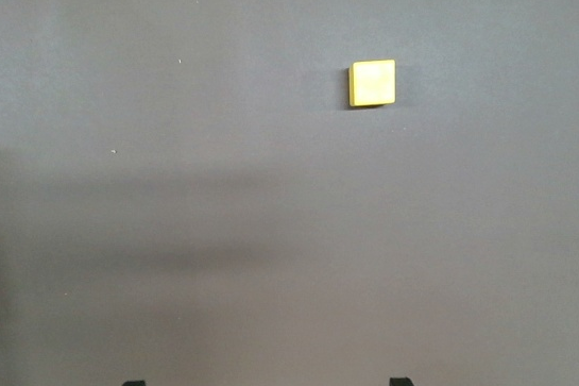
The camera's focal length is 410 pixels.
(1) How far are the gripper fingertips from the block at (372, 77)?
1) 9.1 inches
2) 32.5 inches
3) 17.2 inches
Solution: 3)
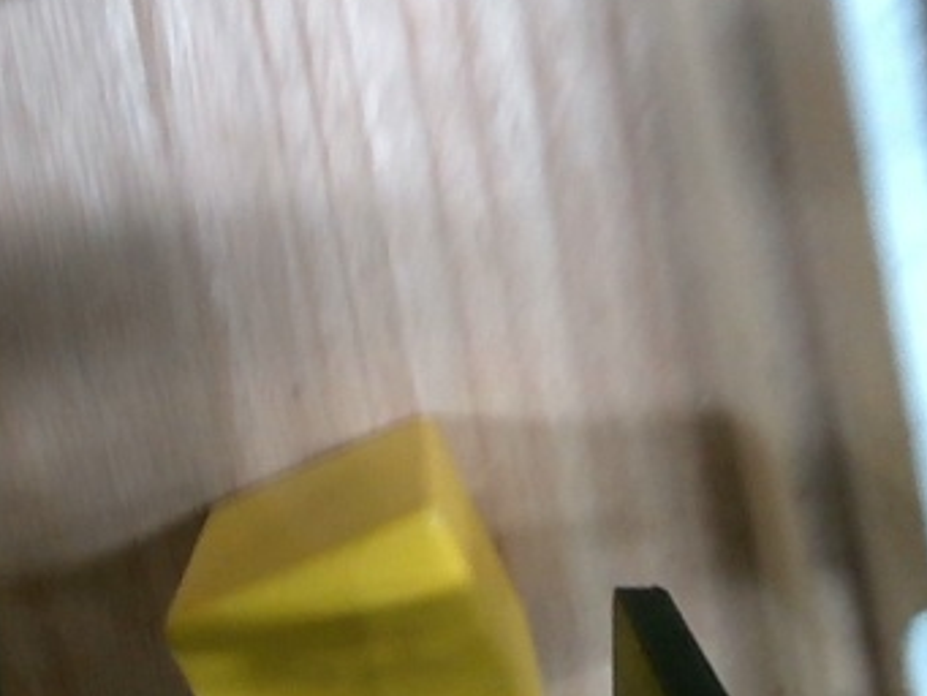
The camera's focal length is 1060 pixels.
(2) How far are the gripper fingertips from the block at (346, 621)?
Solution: 0.3 inches
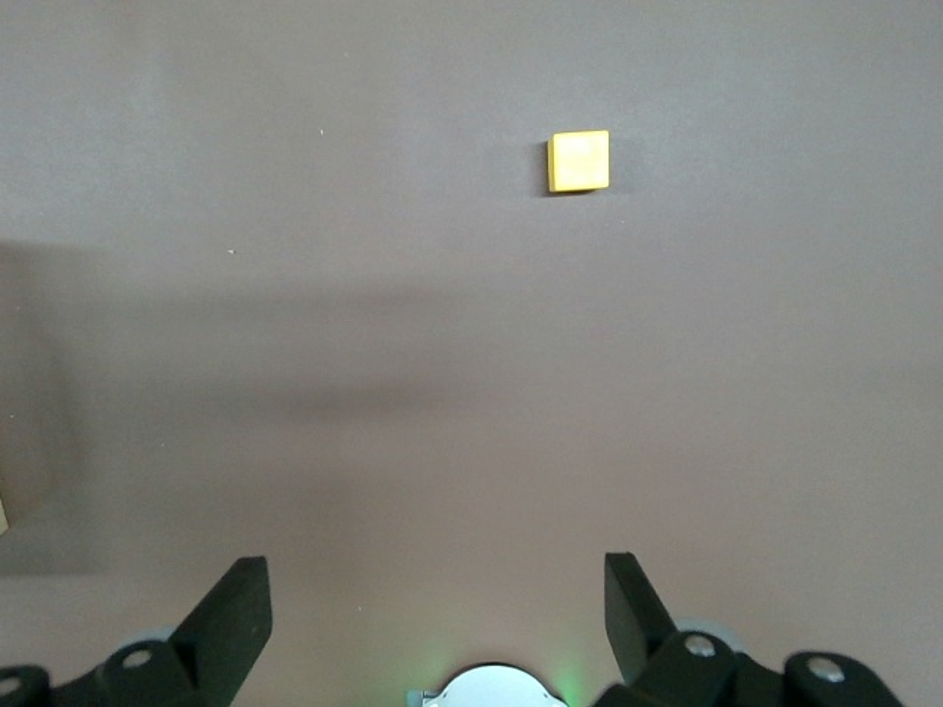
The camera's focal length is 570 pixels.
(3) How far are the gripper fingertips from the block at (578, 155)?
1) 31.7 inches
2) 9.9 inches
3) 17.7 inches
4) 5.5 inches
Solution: 3)
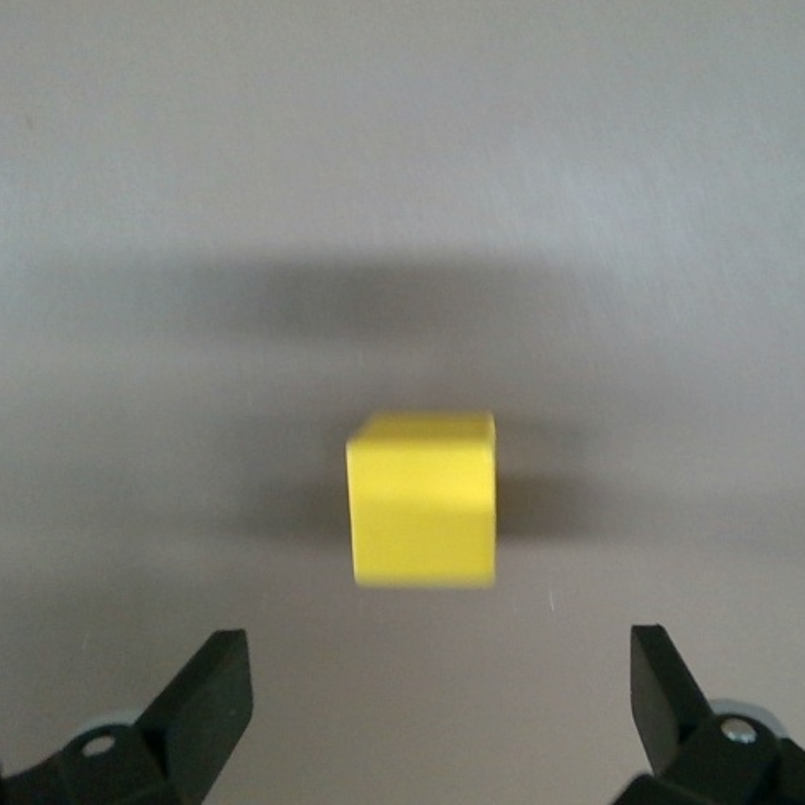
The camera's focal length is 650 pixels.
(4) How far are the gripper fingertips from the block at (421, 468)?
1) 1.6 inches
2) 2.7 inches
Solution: 2)
